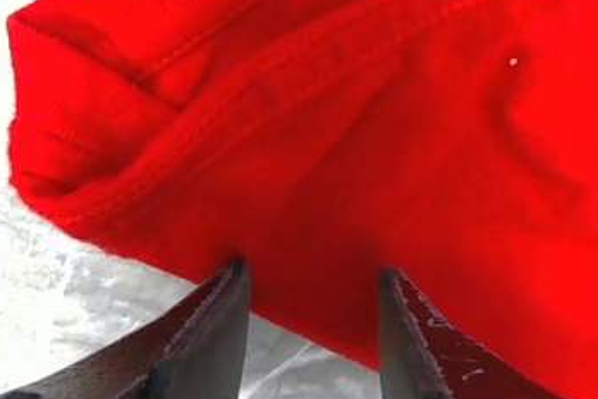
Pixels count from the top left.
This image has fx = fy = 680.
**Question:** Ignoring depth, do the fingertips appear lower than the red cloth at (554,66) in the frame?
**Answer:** yes

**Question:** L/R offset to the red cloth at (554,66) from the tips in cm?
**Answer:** right by 5.1

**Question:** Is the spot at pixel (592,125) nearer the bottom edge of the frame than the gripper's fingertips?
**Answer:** no

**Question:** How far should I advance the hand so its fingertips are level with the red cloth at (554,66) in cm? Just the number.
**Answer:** 3.0

